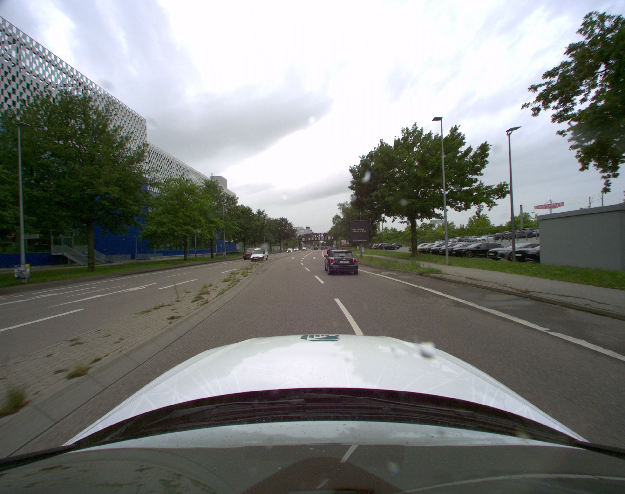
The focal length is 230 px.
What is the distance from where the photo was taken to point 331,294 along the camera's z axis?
7694mm

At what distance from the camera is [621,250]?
31.3 feet

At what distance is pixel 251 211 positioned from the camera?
68.4 m

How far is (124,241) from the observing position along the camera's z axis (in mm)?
43162

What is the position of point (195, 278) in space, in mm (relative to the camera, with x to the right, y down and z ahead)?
(-7283, 1925, 14043)

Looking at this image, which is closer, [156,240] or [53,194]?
[53,194]

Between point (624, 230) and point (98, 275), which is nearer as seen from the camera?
point (624, 230)

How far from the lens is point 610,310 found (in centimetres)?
499

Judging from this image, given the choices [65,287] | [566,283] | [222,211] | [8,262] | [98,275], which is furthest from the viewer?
[222,211]

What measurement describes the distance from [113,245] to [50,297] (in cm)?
3906

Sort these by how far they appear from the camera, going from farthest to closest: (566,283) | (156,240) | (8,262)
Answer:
(156,240) → (8,262) → (566,283)

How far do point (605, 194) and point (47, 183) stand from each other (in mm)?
34785

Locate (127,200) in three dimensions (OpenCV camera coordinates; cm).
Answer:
(-1808, -427, 2230)

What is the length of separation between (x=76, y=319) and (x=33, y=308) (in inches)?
162

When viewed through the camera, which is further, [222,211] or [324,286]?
[222,211]

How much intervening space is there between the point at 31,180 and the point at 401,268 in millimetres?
28217

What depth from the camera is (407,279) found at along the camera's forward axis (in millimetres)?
10915

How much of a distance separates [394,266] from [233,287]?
11236 mm

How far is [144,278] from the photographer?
16259mm

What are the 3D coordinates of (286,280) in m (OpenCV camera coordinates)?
(-1.47, 1.65, 11.29)

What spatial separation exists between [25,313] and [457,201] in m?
26.9

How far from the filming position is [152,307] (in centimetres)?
652

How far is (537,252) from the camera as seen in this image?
46.2 feet
